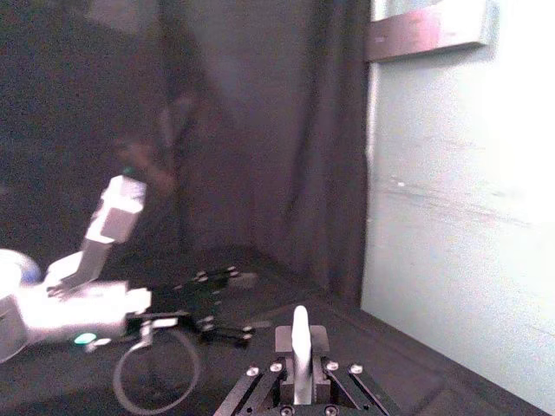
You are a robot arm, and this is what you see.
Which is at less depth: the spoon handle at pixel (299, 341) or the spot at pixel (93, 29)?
The spoon handle at pixel (299, 341).
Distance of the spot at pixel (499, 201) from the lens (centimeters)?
66.8 centimeters.
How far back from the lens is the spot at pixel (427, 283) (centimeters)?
81.4 centimeters.
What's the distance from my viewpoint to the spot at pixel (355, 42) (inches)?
32.3 inches.
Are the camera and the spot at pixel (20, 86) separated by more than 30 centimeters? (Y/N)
Y.
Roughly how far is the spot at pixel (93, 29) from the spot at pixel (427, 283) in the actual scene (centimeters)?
89.2 centimeters.
